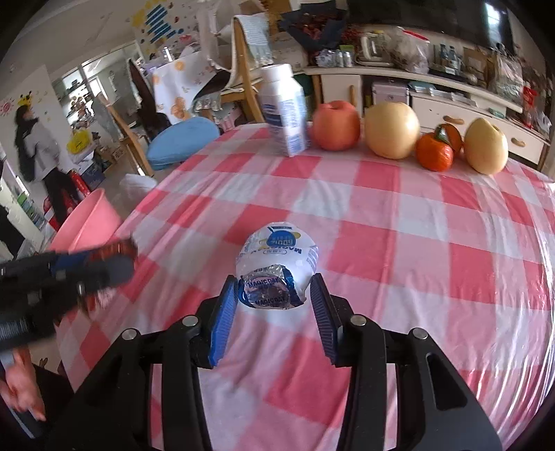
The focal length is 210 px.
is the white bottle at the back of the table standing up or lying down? it's standing upright.
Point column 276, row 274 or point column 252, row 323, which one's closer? point column 276, row 274
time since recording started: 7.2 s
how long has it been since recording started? 7.2 seconds
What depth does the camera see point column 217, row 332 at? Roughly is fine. 73 millimeters
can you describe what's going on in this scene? a gripper with dark fingers is over a table with a red and white checked cloth, with a shiny blue and white rounded object between its fingertips. some round fruit or veg and a white bottle sit at the far side of the table. behind that there's a cluttered room with chairs, cabinets and a counter full of stuff.
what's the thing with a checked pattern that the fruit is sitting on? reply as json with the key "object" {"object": "tablecloth"}
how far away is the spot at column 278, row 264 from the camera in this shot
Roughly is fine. 110 millimeters
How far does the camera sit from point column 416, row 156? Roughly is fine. 228 millimeters
